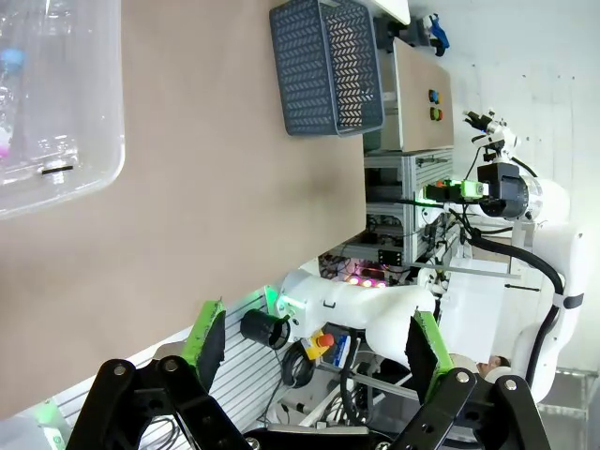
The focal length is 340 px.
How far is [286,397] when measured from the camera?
984 millimetres

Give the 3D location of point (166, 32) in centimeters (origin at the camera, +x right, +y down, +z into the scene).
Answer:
(-21.1, -31.3, 44.6)

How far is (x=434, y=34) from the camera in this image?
102.18 inches

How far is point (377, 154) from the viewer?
1906mm

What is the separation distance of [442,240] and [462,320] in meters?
0.542

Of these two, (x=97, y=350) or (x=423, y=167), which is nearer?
(x=97, y=350)

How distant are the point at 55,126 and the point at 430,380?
469 millimetres

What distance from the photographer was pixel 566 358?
249.6cm

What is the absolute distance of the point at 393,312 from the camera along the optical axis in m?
0.752

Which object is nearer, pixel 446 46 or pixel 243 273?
pixel 243 273

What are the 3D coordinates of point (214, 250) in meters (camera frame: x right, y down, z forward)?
(-0.148, 0.036, 0.575)

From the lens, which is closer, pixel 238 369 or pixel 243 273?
pixel 243 273

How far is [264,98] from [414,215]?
133.3cm

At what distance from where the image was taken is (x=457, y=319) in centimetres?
174.1

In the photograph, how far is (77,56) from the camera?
34.6 centimetres

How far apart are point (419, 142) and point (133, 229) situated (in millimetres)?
1762

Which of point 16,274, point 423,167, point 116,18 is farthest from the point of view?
point 423,167

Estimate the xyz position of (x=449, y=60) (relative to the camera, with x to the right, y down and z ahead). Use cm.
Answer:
(142.3, -161.2, 273.9)

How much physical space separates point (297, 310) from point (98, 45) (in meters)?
0.758

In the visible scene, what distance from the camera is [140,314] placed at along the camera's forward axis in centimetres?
46.8

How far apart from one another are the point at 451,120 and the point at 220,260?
7.975ft

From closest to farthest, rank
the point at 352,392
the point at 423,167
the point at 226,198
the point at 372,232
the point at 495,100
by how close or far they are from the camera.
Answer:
the point at 226,198 → the point at 352,392 → the point at 423,167 → the point at 372,232 → the point at 495,100

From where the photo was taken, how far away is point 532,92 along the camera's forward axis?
235.1 cm
